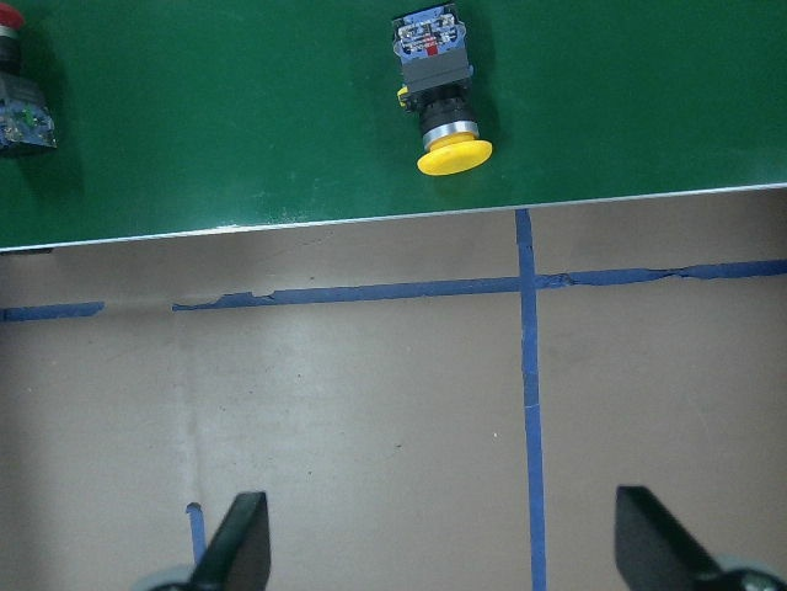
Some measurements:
If the column index for the red-capped button located at <12, 19> were accidentally copied from the yellow button located at <449, 156>, would it be too large or too small, with columns numbered left to right?
Answer:
too large
In the camera's view, which direction should the gripper travel to get farther from the red-capped button located at <12, 19>, left or right?
Answer:
right
